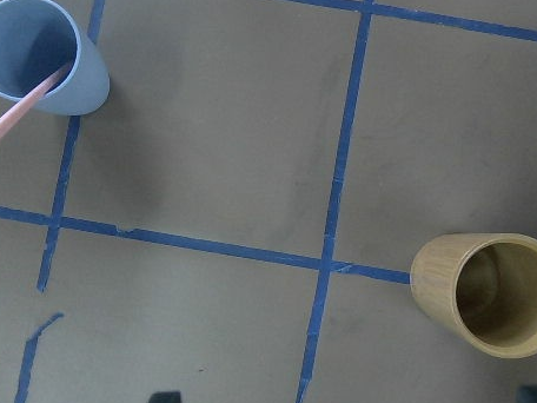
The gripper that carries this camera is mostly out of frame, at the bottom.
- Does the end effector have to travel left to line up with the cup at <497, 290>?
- no
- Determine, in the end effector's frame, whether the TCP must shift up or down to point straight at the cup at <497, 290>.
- down
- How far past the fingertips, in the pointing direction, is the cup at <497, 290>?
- about 0.307 meters
